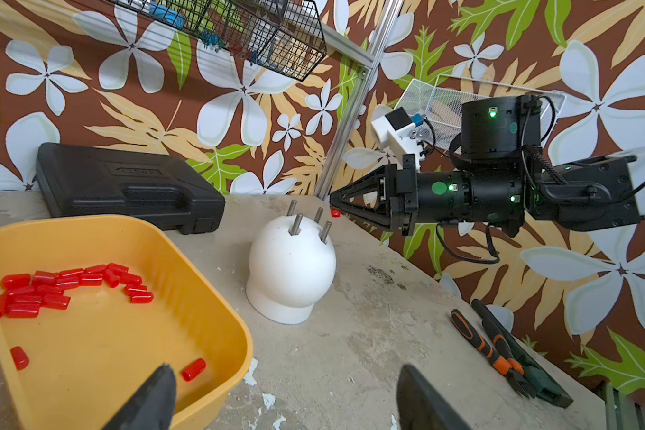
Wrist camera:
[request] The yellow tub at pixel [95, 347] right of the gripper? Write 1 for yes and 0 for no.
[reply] 0
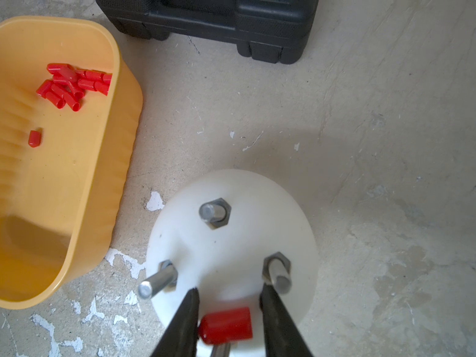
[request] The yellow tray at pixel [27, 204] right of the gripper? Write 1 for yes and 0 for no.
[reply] 0
